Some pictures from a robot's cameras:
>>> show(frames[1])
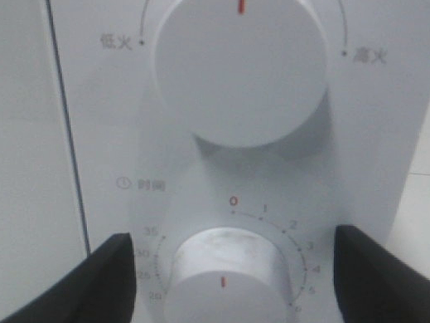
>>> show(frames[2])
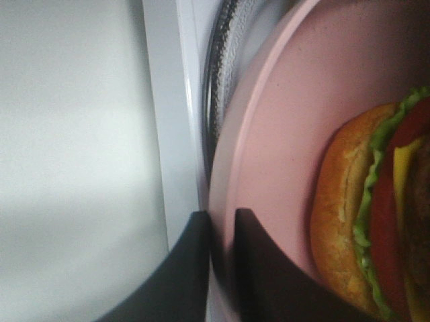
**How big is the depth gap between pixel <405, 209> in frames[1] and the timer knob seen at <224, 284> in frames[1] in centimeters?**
24.1 cm more distance.

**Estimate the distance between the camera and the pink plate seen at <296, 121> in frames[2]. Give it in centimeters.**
The pink plate seen at <296, 121> in frames[2] sits about 14.9 cm away.

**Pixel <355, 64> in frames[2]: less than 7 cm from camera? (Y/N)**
N

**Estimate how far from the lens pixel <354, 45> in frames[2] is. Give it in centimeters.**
15.7 cm, roughly.

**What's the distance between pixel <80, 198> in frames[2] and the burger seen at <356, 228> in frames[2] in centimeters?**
12.4 cm

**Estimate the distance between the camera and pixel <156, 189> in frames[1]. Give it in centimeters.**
Pixel <156, 189> in frames[1] sits about 12.2 cm away.

